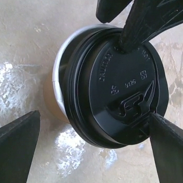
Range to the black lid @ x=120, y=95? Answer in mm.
140 mm
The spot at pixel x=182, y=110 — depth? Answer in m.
0.311 m
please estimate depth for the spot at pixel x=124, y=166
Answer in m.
0.255 m
